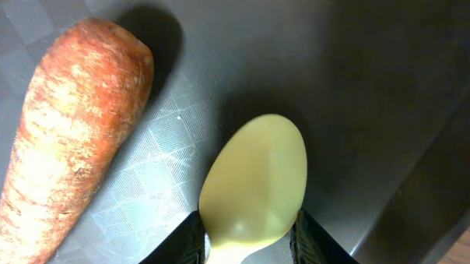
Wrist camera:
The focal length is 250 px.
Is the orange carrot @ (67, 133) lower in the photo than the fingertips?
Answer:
Nope.
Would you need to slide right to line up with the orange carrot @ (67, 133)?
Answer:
Nope.
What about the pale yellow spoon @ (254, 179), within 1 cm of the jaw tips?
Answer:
Nope.
